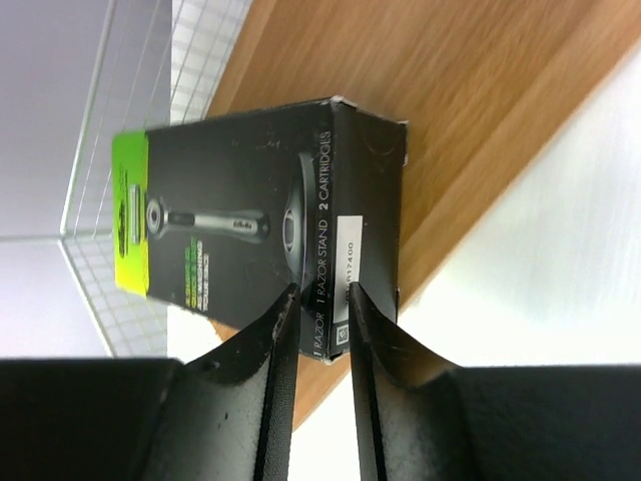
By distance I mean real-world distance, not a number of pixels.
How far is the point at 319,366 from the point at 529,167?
0.149 metres

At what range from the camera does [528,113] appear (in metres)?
0.147

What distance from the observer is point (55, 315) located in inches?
13.10

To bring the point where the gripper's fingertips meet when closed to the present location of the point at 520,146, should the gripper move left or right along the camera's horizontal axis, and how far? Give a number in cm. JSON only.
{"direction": "right", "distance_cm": 7.6}

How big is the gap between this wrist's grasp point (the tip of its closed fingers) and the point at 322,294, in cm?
0.8

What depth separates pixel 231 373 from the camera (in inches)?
2.71

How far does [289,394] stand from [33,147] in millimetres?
312

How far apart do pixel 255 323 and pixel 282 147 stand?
7.4 centimetres

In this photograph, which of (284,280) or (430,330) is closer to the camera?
(284,280)

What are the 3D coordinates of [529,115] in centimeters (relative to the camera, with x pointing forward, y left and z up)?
(14.7, -7.7, 4.8)

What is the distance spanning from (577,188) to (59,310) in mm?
383

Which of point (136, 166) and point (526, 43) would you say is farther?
point (136, 166)

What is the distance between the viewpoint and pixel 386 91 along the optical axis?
7.27 inches

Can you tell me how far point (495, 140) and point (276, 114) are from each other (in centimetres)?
8.7

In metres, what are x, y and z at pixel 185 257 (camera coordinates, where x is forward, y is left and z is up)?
(0.200, 0.072, -0.007)

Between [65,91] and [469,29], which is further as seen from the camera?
[65,91]

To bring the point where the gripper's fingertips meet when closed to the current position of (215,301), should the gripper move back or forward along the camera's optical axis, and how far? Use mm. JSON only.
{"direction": "forward", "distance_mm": 37}

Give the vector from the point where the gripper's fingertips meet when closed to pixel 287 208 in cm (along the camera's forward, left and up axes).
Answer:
(0.1, 1.3, 3.1)

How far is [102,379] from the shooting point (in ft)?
0.109

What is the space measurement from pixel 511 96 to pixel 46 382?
16.6cm

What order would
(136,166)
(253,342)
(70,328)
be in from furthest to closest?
(70,328) > (136,166) > (253,342)

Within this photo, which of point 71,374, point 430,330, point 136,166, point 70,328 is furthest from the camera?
point 70,328

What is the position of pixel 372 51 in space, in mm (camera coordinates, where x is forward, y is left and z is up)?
(188, -22, 92)

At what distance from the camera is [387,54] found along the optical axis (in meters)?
0.183

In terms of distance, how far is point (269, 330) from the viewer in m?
0.097

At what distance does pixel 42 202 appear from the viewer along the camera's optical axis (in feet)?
1.030

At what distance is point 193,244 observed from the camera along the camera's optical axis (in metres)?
0.194
